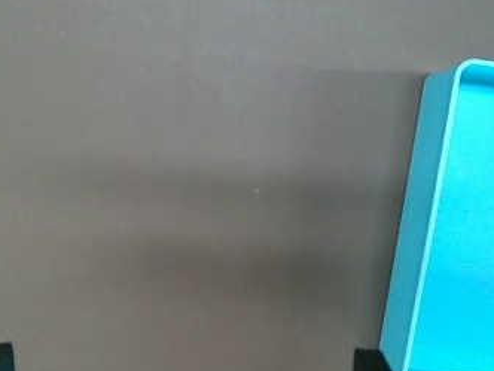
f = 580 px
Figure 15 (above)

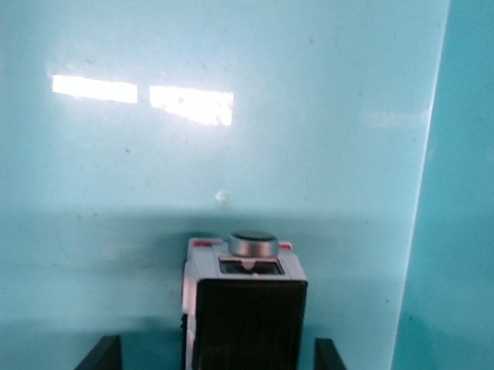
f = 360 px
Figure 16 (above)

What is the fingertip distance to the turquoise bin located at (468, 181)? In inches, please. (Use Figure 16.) 5.6 inches
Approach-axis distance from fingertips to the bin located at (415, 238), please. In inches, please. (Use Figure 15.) 13.4 inches
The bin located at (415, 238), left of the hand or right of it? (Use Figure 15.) right
